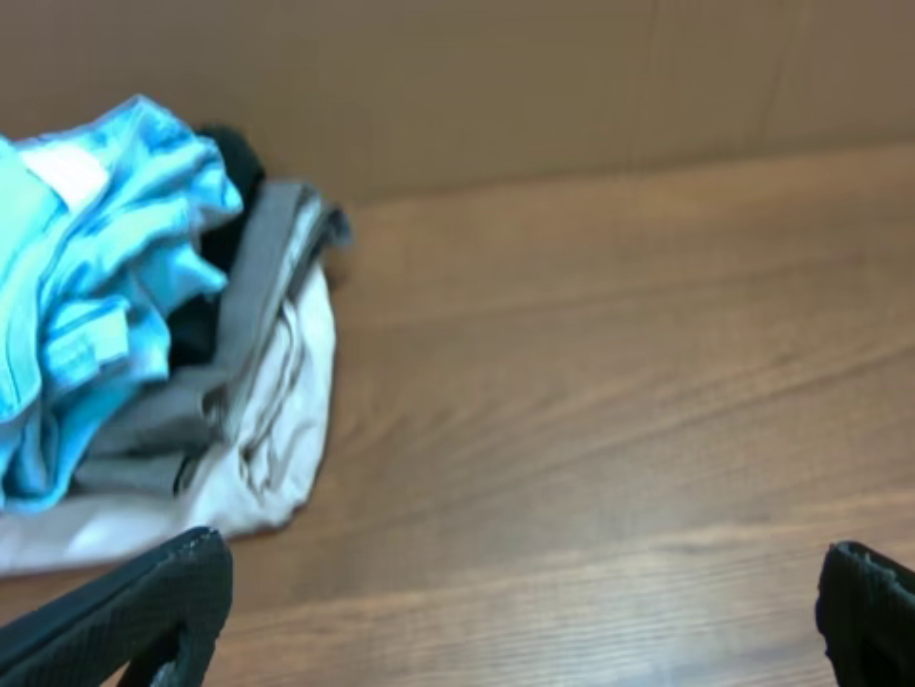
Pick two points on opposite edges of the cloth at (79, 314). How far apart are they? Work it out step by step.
True size ~ 18.2 cm
Endpoints: (79, 128), (79, 460)
Apparent size = 460 - 128 = 332 px
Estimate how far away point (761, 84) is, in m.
0.596
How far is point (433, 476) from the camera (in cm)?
41.0
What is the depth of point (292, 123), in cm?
52.6
